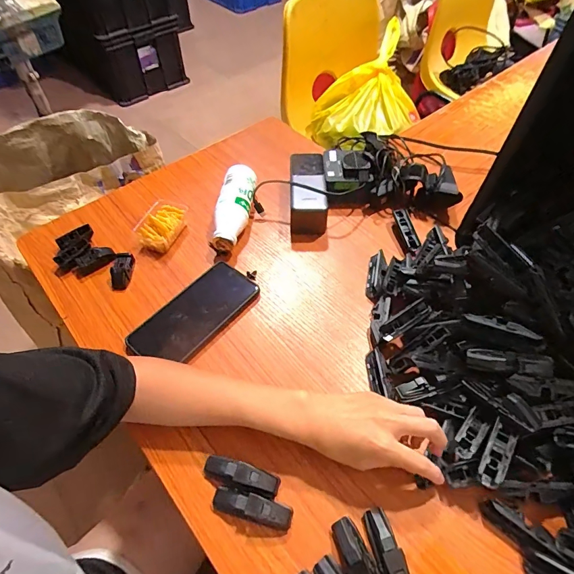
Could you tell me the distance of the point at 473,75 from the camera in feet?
4.011

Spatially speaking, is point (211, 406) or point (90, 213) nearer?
point (211, 406)

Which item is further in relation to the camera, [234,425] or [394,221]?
[394,221]

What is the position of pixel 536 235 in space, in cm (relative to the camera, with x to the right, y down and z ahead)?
(28.7, -6.0, 43.7)

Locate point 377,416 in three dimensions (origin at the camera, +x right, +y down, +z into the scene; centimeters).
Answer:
(8.2, 11.8, 34.3)

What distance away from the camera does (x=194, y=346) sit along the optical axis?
1.464 ft

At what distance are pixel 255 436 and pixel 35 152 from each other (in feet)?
2.121

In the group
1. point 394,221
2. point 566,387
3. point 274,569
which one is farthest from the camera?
point 394,221

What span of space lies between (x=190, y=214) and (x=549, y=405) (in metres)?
0.519

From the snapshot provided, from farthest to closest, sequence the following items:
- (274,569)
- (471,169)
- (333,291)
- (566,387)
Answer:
(471,169), (333,291), (566,387), (274,569)

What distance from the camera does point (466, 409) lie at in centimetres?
38.9

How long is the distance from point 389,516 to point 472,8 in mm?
1416

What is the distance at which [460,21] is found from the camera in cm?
116.9

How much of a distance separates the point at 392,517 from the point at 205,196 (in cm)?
49.9

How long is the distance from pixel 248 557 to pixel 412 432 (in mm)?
183

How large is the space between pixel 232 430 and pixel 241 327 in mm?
129

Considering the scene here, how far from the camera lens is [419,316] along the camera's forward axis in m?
0.443

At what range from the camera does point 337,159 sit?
590 mm

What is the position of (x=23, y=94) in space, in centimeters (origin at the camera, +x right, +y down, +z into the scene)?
(-156.3, -114.6, 225.5)

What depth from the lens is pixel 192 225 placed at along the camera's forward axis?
581mm

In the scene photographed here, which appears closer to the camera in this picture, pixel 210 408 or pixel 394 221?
pixel 210 408

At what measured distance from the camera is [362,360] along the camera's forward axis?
445 millimetres

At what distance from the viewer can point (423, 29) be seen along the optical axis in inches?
52.98
